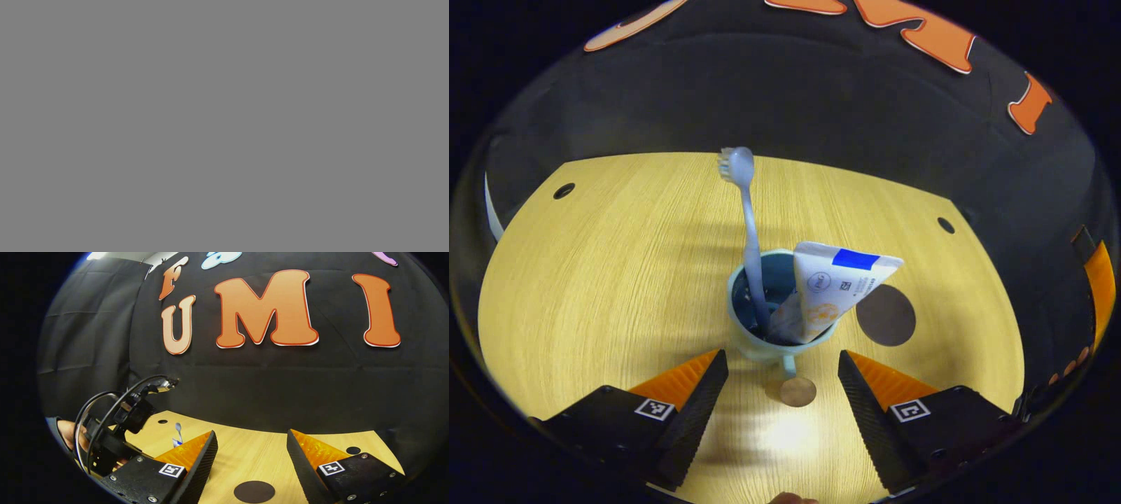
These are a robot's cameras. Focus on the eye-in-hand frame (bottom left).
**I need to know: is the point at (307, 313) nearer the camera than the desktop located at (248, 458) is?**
Yep.

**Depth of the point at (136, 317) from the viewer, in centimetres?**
Close to 81.5 cm.

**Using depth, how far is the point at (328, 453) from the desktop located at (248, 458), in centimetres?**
Around 41.8 cm, point to point.

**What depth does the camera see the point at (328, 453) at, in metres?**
Approximately 0.077 m.

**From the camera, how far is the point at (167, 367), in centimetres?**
78.0 cm or so.

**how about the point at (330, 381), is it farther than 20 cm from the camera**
Yep.

